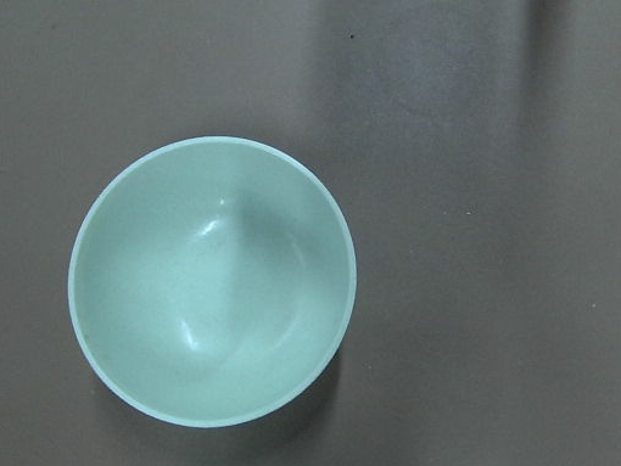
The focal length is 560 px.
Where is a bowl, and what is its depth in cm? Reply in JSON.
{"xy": [212, 280], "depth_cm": 31.0}
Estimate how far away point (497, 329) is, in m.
0.30
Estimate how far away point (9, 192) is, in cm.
32.9
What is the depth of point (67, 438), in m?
0.31
